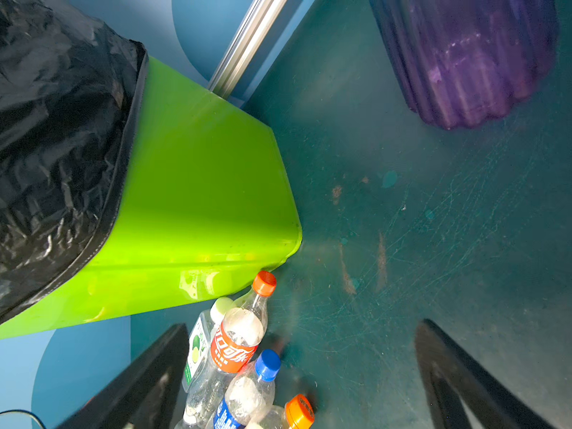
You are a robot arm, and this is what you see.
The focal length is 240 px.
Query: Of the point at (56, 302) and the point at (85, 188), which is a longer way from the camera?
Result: The point at (56, 302).
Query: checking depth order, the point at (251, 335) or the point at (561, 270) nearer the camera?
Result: The point at (561, 270).
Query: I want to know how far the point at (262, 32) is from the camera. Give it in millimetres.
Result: 350 millimeters.
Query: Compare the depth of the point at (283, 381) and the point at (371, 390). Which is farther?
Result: The point at (283, 381).
